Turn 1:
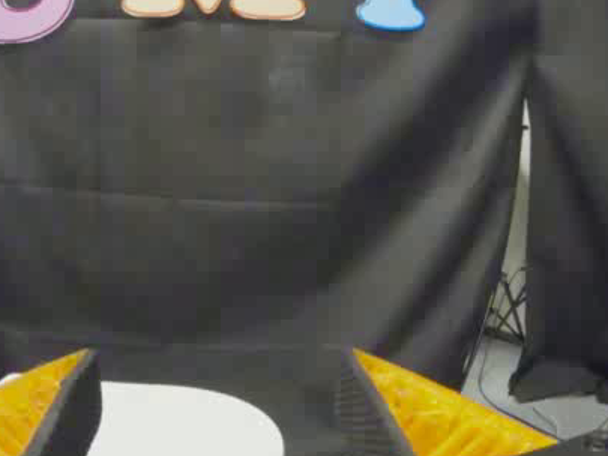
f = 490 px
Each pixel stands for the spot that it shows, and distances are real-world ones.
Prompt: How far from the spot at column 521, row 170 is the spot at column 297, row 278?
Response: 26.9 inches

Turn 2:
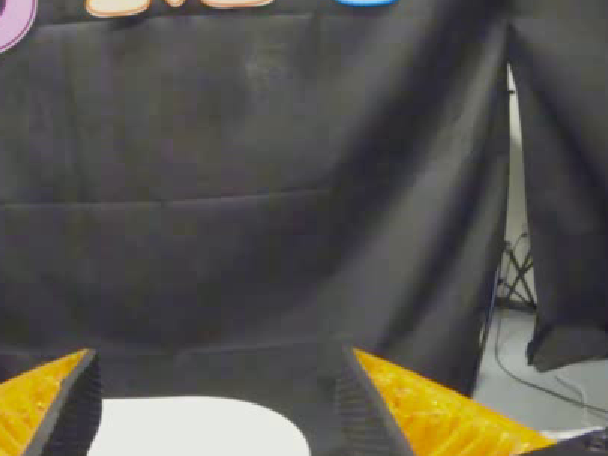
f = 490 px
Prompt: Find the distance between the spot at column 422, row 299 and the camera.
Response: 41.0 inches

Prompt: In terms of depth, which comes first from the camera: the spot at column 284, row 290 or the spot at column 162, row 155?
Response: The spot at column 162, row 155

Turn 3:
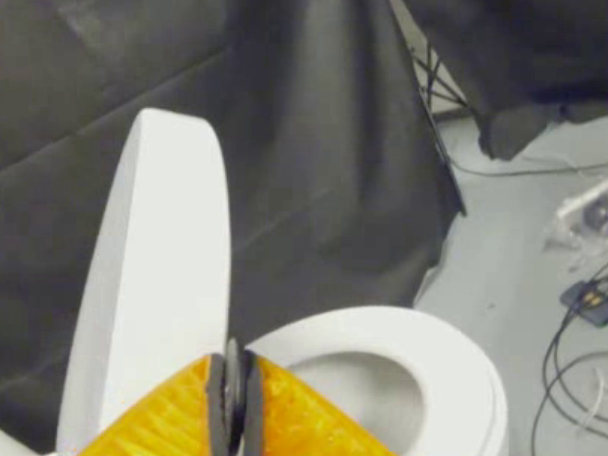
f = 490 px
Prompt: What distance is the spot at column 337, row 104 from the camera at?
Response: 36.0 inches

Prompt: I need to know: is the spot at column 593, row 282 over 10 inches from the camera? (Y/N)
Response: Y

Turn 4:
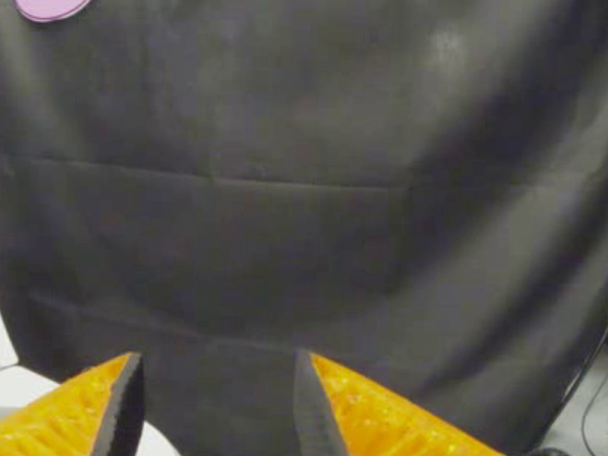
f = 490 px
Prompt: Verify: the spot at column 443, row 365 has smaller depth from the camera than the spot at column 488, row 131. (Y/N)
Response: N

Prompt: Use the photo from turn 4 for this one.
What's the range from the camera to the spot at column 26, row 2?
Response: 28.6 inches

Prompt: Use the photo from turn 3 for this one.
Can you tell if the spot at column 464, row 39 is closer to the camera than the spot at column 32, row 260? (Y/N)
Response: N

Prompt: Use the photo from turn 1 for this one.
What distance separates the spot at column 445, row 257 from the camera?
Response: 41.4 inches

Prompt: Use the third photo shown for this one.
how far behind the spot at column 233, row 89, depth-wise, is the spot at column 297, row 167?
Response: 4.6 inches

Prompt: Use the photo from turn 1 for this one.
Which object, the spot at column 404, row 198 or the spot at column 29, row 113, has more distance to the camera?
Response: The spot at column 404, row 198

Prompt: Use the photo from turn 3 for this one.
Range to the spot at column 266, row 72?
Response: 31.8 inches

